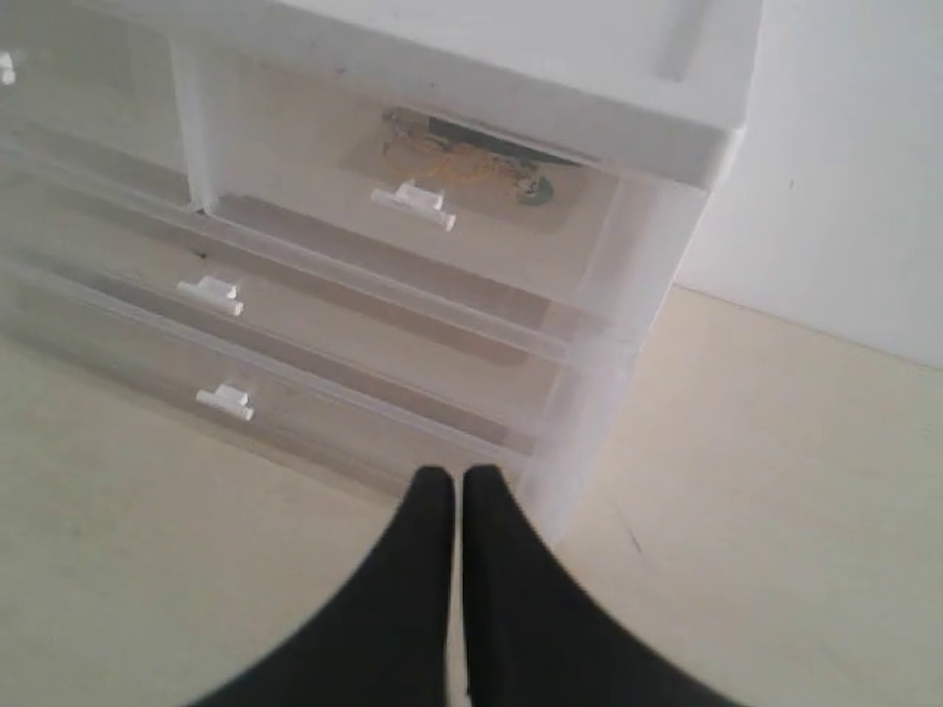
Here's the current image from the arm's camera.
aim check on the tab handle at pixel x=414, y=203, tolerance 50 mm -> yes
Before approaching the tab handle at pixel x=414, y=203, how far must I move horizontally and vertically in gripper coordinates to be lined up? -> left by 18 mm and up by 21 mm
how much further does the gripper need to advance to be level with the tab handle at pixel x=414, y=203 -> 162 mm
